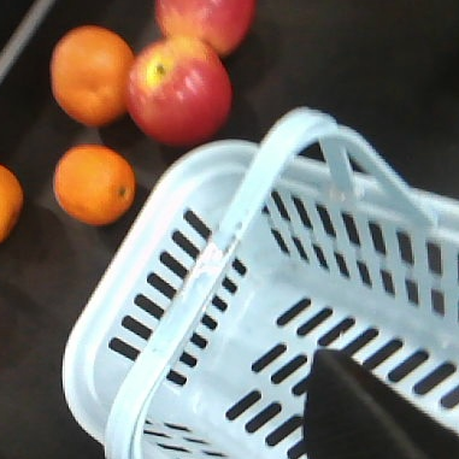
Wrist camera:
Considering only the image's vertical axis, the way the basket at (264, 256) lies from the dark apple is down.
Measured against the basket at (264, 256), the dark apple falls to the left in the image.
